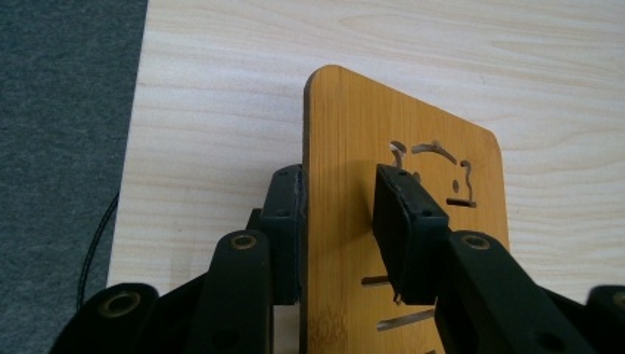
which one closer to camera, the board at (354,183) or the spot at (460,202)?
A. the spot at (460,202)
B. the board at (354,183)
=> B
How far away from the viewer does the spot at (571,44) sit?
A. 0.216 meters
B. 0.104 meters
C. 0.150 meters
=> A
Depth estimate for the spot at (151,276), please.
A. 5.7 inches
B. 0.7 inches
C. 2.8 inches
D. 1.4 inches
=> A
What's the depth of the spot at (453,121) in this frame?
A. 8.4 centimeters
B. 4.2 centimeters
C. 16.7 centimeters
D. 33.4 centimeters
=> C
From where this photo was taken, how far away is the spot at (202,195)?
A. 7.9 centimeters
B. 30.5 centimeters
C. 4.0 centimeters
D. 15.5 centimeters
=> D
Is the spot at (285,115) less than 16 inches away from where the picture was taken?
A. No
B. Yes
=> B
